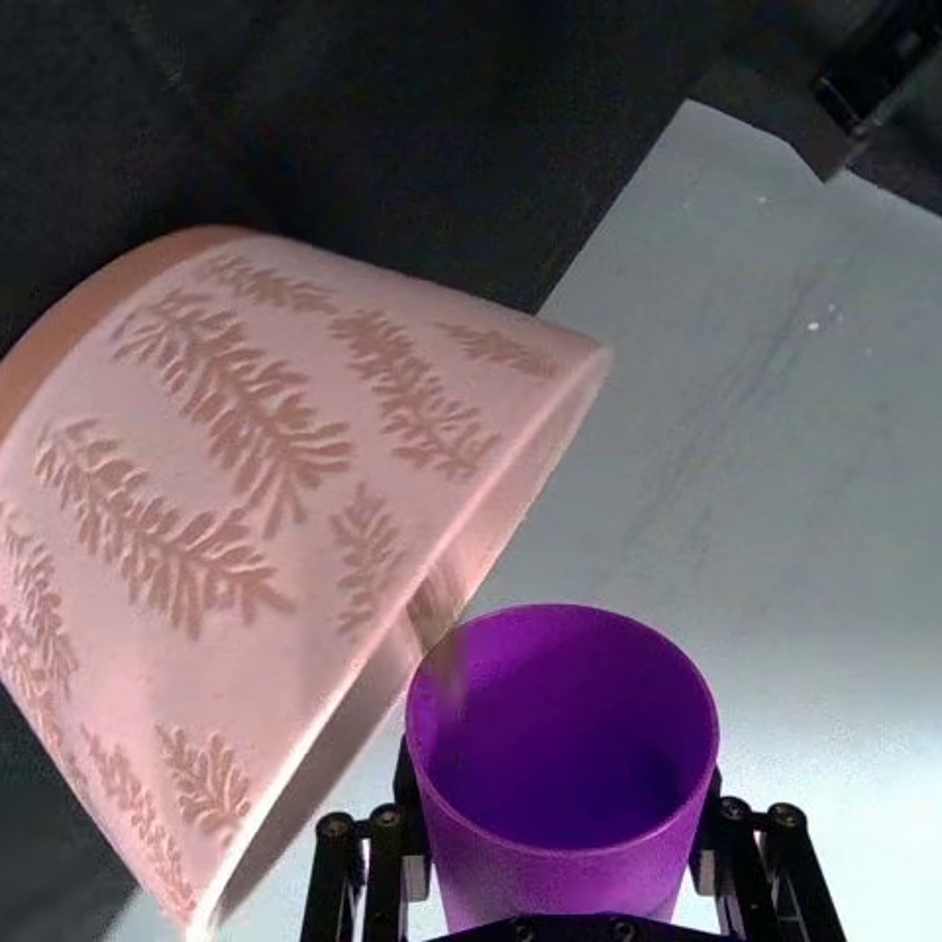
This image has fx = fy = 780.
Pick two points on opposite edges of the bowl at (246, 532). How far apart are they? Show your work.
Actual size ≈ 9.7 cm
Edge pixels: (44, 742), (388, 272)
Apparent size = √((388 − 44)² + (742 − 272)²) = 582 px
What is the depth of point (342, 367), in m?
0.114
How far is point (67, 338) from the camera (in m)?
0.120
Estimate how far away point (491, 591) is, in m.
0.743
